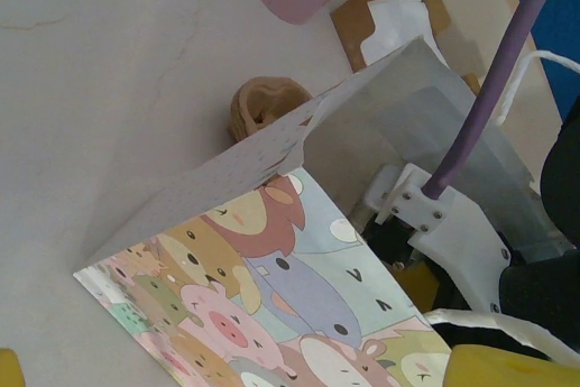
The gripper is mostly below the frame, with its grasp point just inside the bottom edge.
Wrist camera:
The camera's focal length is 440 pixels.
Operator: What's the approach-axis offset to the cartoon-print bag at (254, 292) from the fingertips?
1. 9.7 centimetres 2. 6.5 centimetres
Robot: 1.
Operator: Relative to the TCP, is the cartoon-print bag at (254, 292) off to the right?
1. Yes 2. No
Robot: 1.
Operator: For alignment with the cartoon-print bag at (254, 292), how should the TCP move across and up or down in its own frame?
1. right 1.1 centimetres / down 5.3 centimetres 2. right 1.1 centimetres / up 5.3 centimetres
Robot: 1.
